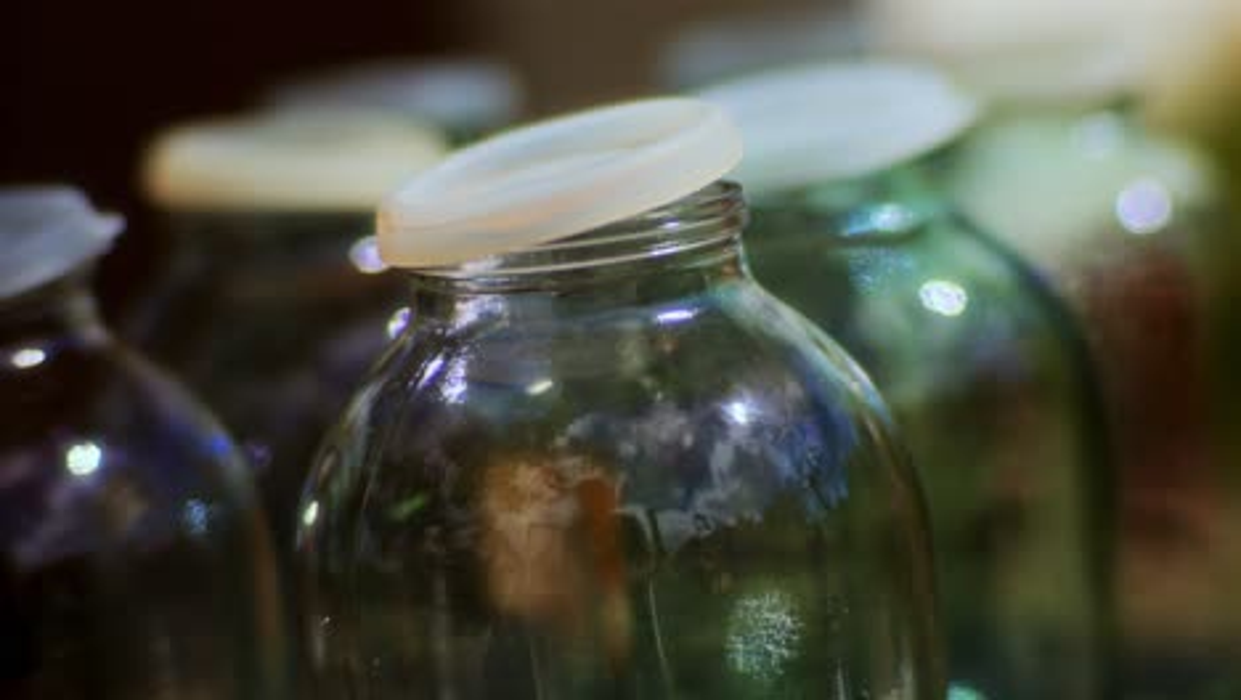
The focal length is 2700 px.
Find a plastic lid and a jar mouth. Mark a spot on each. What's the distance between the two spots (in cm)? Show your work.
Plastic lid: at (555, 181), depth ≈ 64.6 cm
Jar mouth: at (621, 239), depth ≈ 66.4 cm
Gap in the image plane ≈ 2.1 cm
Depth gap = 66.4 − 64.6 = 1.8 cm
Straight-line distance = √(gap in the image plane² + depth gap²) = √(2.1² + 1.8²) = 2.8 cm
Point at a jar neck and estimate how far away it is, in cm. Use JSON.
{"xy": [605, 261], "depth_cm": 66.8}
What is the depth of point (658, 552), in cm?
66.4
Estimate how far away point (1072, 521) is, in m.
0.905
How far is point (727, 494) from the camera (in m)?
0.667
